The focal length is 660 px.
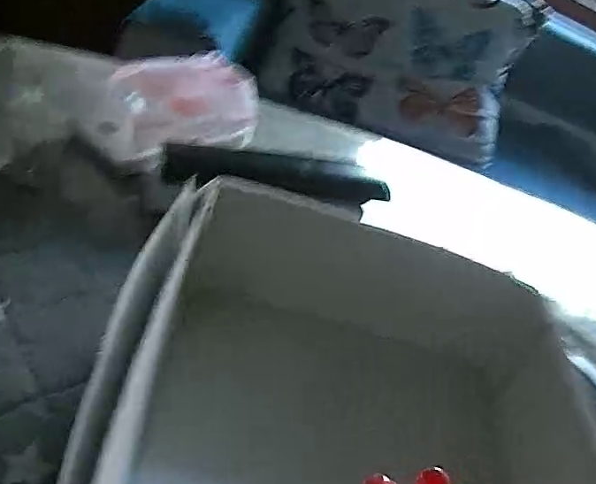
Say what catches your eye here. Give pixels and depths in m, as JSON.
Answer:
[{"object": "pink tissue pack", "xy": [177, 95], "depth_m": 0.453}, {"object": "dark flat bar", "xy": [275, 171], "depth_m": 0.443}, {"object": "open grey cardboard box", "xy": [355, 389], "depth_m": 0.331}]

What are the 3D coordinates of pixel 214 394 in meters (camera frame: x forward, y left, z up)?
(0.303, 0.040, -0.069)

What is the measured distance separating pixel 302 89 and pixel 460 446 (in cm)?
132.9

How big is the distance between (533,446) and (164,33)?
44.53 inches

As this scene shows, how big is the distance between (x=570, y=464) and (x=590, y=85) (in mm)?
1797

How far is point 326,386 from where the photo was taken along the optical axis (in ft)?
1.074

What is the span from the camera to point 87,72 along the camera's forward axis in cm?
45.8

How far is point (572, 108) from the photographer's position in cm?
181.9

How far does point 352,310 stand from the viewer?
369 millimetres

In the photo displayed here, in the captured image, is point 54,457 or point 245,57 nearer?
point 54,457

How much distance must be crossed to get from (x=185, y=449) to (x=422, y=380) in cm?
14.3

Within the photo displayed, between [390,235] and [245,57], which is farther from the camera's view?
[245,57]

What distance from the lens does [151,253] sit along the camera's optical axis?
0.279 metres

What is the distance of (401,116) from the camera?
1557 millimetres

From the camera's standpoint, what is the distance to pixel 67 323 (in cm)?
32.5

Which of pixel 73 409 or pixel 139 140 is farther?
pixel 139 140

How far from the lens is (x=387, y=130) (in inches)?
60.93

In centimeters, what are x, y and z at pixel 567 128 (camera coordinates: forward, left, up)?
(183.0, -77.1, 36.5)
